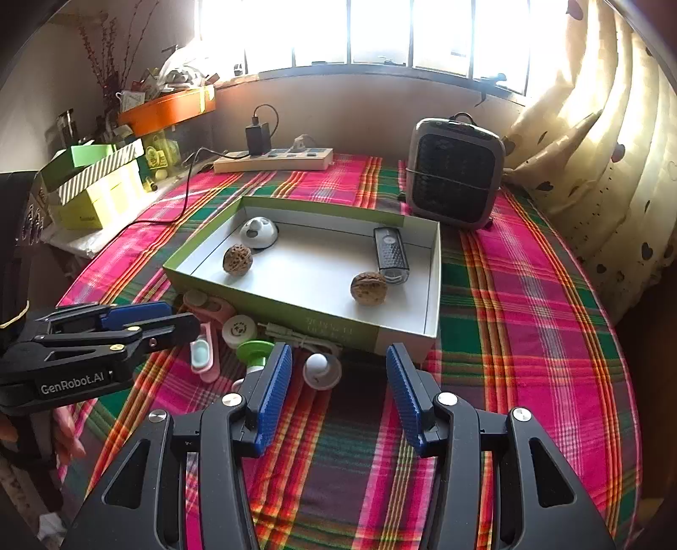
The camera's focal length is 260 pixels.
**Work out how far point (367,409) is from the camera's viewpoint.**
0.155 metres

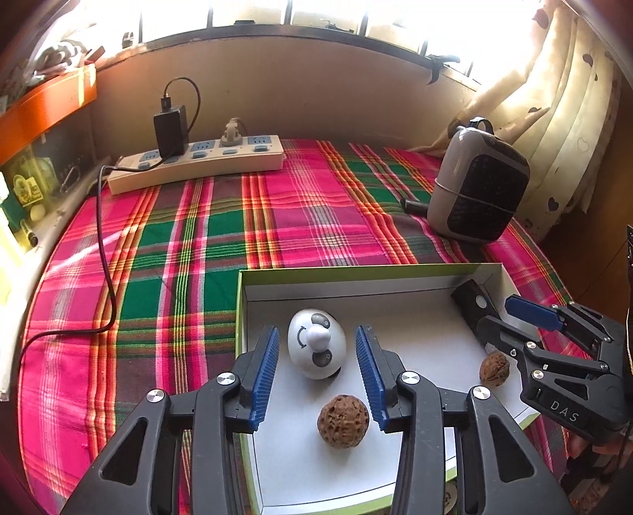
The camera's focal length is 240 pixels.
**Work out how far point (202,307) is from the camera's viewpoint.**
0.162 metres

